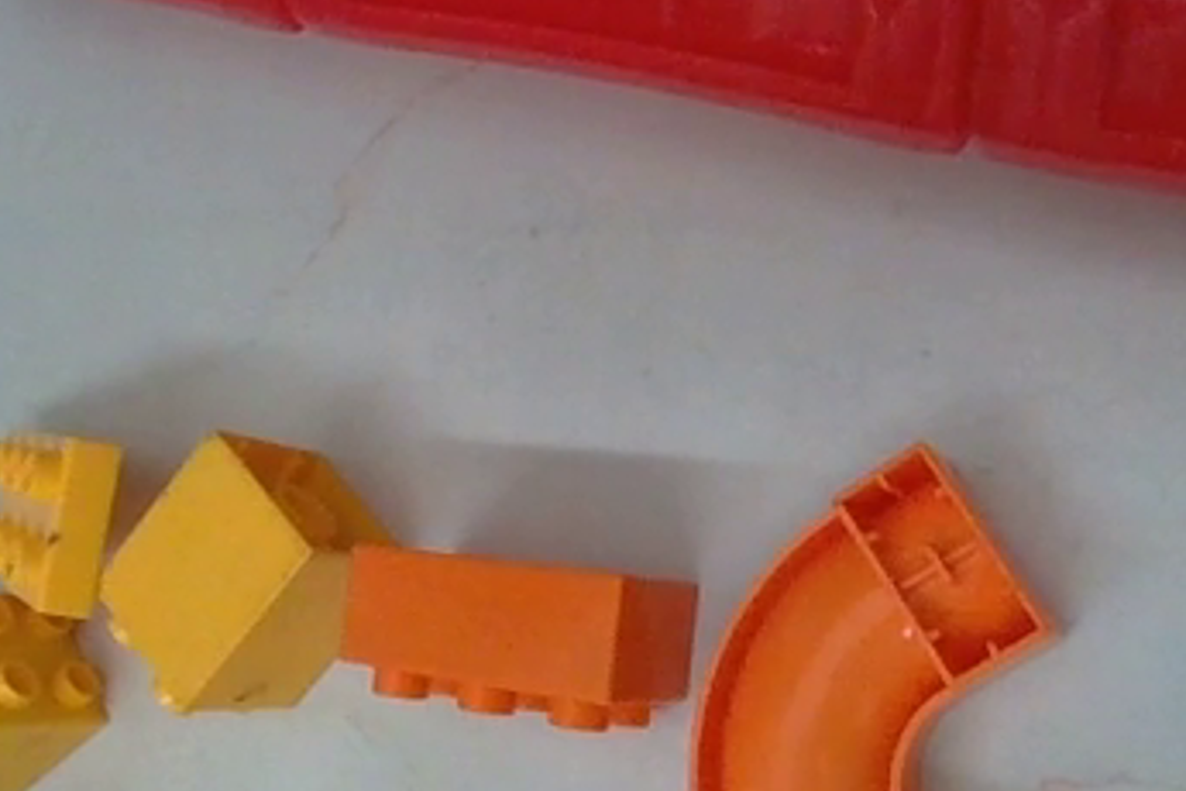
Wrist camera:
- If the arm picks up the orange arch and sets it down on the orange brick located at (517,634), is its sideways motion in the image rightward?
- No.
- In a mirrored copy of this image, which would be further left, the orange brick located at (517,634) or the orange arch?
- The orange arch.
